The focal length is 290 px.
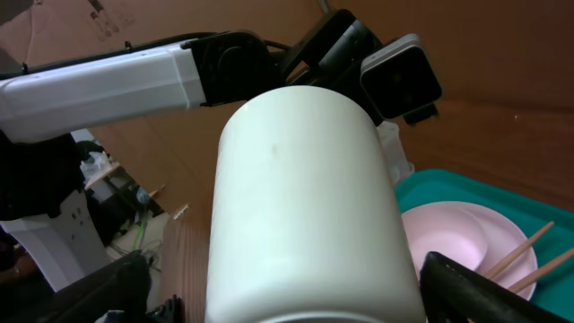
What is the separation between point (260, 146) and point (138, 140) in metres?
0.917

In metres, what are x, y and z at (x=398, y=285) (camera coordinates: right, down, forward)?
(0.028, 0.031, 0.071)

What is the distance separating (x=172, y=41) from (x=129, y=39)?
0.664 meters

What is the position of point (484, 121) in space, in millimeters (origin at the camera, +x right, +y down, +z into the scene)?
(379, -73, 546)

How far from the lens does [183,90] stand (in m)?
0.257

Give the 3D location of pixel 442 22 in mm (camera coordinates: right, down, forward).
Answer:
(307, -266, 559)

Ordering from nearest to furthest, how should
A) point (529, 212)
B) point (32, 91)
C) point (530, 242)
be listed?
1. point (32, 91)
2. point (530, 242)
3. point (529, 212)

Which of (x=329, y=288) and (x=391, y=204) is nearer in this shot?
(x=329, y=288)

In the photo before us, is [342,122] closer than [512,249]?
Yes

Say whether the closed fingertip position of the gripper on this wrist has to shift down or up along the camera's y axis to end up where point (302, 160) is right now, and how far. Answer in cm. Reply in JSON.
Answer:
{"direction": "up", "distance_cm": 3.5}

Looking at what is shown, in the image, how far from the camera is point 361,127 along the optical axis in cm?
10.8

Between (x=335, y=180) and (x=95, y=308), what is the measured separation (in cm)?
6.9

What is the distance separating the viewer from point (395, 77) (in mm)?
189

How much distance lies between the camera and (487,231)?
36.7 centimetres

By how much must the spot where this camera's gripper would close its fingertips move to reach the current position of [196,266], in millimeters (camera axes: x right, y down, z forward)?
(-205, 215, 584)

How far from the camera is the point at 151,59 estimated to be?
9.66 inches

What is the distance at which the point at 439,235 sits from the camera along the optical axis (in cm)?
40.0

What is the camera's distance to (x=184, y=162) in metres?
0.959

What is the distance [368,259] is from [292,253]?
0.019 metres

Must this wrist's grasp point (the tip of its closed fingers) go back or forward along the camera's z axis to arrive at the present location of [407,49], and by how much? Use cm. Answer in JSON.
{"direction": "forward", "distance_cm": 8.3}

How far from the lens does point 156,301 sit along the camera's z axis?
656 millimetres

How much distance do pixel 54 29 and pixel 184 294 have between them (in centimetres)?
75.2

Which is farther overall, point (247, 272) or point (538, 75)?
point (538, 75)

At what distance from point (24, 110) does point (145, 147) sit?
68.9cm

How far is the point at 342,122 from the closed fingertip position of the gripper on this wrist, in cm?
5.3

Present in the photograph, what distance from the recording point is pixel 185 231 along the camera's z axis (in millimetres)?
854

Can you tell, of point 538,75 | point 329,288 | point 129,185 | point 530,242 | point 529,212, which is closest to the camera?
point 329,288
